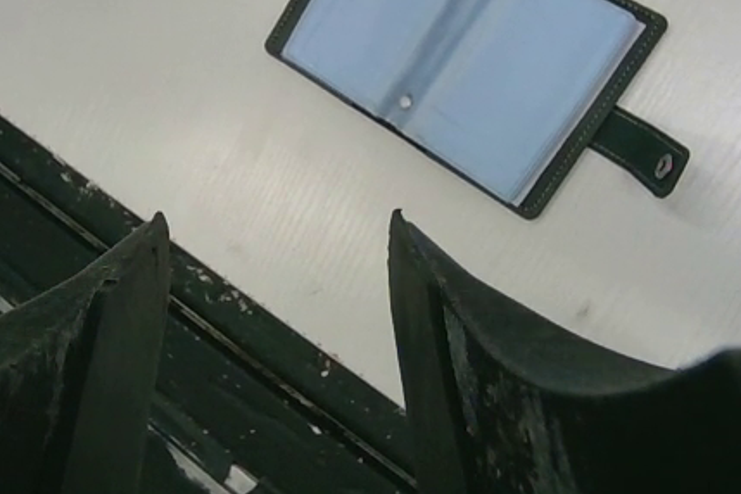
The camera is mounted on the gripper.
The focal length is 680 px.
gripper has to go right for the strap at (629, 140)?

Yes.

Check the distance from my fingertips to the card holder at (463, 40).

About 19.2 centimetres.

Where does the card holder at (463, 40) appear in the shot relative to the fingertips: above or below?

Above.

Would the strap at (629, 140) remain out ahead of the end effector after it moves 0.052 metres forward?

Yes.

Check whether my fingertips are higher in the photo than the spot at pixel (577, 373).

Yes.

